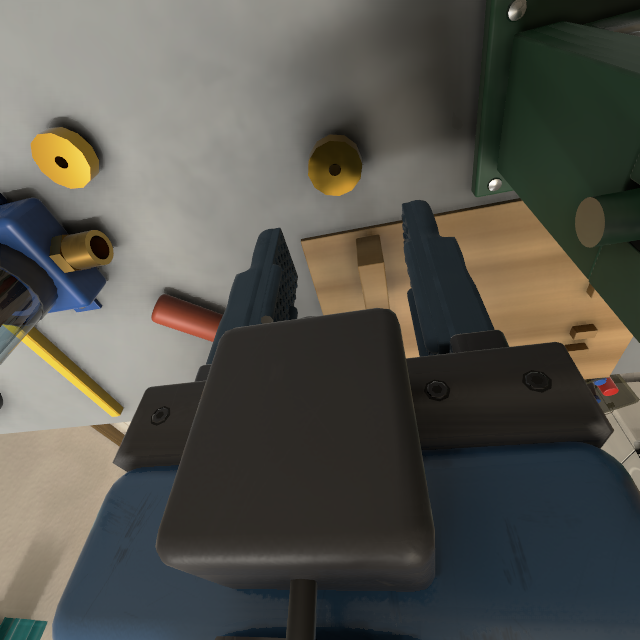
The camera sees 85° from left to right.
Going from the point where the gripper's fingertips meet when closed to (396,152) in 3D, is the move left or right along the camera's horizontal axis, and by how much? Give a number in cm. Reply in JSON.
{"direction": "right", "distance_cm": 3.2}

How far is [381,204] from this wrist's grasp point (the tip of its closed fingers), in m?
0.080

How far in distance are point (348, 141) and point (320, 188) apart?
28 millimetres

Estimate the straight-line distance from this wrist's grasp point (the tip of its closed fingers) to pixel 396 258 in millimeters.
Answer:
98

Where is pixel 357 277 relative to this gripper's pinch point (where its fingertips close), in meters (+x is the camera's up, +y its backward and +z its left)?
(-0.003, -0.100, -0.016)

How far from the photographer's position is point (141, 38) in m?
0.163

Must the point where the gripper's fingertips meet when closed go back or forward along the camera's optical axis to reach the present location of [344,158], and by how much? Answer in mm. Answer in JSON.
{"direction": "forward", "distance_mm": 29}

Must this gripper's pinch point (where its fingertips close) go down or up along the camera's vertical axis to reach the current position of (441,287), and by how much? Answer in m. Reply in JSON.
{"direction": "down", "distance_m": 0.025}

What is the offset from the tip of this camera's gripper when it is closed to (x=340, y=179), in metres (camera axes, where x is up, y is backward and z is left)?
(0.043, -0.037, 0.000)

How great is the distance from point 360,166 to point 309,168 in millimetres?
28

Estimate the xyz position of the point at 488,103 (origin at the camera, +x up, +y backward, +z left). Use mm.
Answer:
(106, -169, -82)

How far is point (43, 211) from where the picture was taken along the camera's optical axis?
0.221 metres

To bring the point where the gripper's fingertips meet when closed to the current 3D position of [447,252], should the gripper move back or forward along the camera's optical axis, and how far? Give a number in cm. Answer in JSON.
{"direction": "back", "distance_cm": 4.4}

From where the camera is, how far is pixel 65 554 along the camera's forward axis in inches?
70.07

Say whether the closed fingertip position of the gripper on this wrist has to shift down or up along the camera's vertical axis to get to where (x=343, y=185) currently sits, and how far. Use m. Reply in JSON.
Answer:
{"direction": "up", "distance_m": 0.041}

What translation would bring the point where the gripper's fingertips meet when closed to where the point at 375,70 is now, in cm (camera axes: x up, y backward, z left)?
(8.8, -1.5, -1.6)

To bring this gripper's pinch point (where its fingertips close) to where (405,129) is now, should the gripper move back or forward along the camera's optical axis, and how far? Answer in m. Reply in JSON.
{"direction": "forward", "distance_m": 0.033}

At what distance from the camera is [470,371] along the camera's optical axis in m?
0.068

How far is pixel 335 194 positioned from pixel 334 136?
0.096 feet

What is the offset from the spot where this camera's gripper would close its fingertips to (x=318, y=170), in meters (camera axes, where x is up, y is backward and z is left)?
(0.047, -0.034, 0.012)
